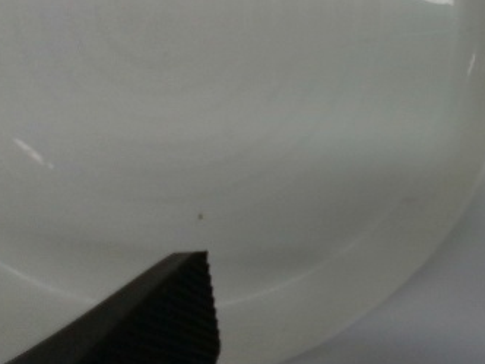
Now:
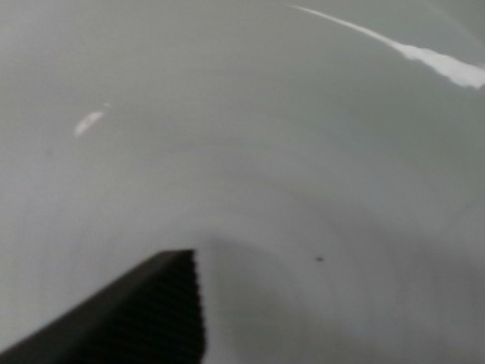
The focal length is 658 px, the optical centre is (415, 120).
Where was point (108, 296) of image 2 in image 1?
on the gripper
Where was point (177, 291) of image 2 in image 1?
on the gripper
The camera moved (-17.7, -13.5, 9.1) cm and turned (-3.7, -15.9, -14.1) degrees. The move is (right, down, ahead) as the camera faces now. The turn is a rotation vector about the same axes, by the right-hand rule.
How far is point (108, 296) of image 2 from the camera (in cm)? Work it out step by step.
Match in image 1: it moves with the camera, so can't triangulate
Estimated depth ≈ 9.8 cm
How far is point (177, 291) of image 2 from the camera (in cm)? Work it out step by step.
Match in image 1: it moves with the camera, so can't triangulate
Estimated depth ≈ 10.9 cm
